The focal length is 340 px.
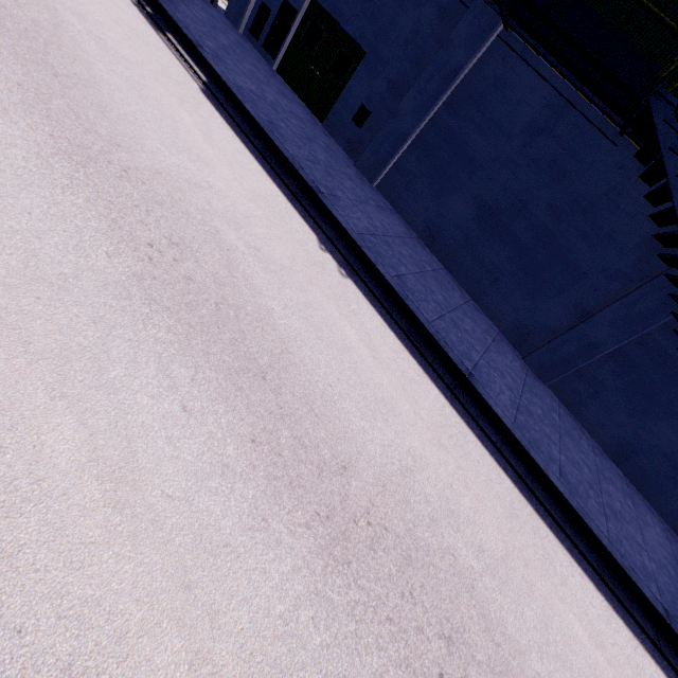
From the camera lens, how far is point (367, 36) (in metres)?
10.2

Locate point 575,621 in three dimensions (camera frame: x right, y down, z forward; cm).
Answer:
(315, 376, 451)

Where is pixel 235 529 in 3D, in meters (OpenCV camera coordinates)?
(-0.79, 1.45, 2.58)

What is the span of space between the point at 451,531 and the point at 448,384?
2720mm

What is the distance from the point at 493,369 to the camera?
7.67 metres

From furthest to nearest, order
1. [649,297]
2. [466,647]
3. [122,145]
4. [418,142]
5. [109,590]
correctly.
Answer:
[418,142], [649,297], [122,145], [466,647], [109,590]

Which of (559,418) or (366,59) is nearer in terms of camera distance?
(559,418)

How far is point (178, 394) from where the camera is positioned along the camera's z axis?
2936 millimetres

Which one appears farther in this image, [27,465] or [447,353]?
[447,353]

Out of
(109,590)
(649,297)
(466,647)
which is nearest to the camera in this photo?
(109,590)

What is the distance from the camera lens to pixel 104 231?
3486 mm

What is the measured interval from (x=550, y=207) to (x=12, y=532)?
11.0 m

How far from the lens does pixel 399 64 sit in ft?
32.6

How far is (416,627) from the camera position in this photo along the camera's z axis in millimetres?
3027

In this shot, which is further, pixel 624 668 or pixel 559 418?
pixel 559 418

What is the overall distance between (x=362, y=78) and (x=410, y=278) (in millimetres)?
7295

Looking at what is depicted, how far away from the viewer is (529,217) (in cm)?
908

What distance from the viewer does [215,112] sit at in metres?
7.19

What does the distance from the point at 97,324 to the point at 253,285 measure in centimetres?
196

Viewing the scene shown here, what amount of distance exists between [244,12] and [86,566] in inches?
650

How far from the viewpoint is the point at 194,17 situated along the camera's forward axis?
9.69 m

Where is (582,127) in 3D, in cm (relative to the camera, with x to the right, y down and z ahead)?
(583, -507, 812)

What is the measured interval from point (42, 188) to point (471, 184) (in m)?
9.63
